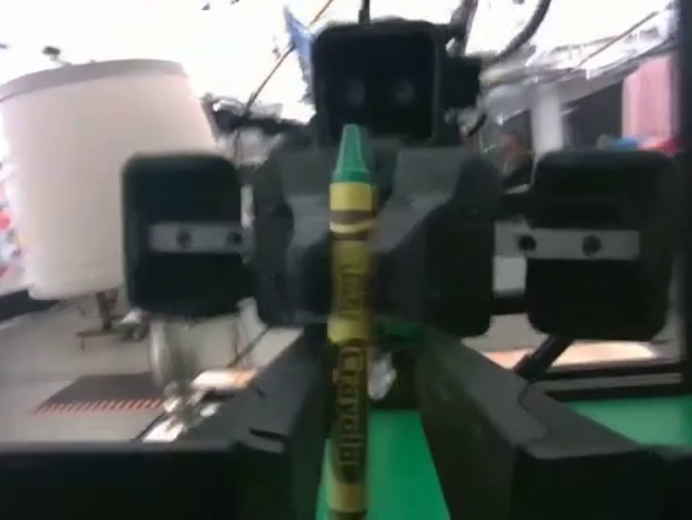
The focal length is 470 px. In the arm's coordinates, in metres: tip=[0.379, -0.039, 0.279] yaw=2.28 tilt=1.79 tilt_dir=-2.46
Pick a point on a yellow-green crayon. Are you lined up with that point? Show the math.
Yellow-green crayon: at (351, 184)
Where the gripper would land if lowered straight down: (374, 345)
Gap right in the image ≈ -0.001 m
Gap up in the image ≈ -0.009 m (measured parallel to the ground, though from here the point appears above the landing spot)
Image right, in the arm's axes = (cos(yaw), sin(yaw)) = (cos(2.28), sin(2.28)) = (-0.651, 0.759)
Image up, in the arm's axes = (-sin(yaw), cos(yaw)) = (-0.759, -0.651)
Move = gap right × image right + gap up × image up = -0.001 × (-0.651, 0.759) + (-0.009) × (-0.759, -0.651) = (0.007, 0.005) m
New position = tip + move = (0.379, -0.039) + (0.007, 0.005) = (0.386, -0.034) m
Distance to move = √(0.007² + 0.005²) = 0.009 m
Lined up (within 0.02 m)? 0.009 < 0.02, so yes
